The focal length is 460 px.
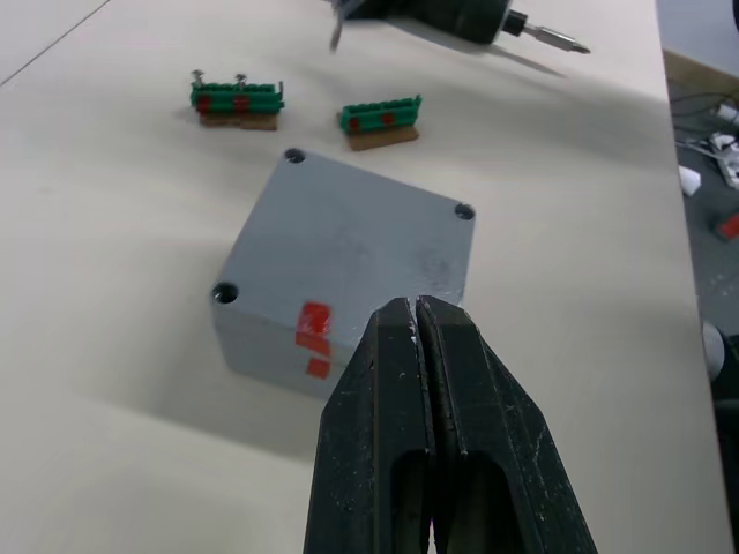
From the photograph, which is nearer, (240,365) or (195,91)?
(240,365)

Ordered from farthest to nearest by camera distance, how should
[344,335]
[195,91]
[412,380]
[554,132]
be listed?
1. [554,132]
2. [195,91]
3. [344,335]
4. [412,380]

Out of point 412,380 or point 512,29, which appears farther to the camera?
point 512,29

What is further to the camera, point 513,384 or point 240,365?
point 240,365

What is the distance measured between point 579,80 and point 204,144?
0.915 feet

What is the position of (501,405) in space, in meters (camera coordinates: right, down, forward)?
(0.019, 0.018, 0.064)

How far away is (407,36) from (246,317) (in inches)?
10.62

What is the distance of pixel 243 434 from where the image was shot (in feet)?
0.526

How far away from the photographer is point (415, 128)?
0.267 meters

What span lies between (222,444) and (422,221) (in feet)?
0.349

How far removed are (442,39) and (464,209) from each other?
8.46 inches

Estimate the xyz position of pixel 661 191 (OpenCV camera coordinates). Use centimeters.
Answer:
(18.9, -5.6, 29.2)

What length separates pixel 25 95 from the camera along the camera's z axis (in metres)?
0.227

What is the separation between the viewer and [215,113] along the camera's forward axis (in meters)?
0.241

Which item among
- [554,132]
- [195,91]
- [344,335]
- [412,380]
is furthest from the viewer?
[554,132]

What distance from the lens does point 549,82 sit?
0.331 m

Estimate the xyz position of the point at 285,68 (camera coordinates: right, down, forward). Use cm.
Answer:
(-5.2, -12.7, 27.6)

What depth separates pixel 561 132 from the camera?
0.992 ft

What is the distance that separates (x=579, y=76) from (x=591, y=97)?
0.024 m

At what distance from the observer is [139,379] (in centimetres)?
16.3

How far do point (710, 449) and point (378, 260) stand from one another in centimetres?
17.6

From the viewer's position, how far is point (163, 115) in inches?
9.35

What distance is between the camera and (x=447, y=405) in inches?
2.51
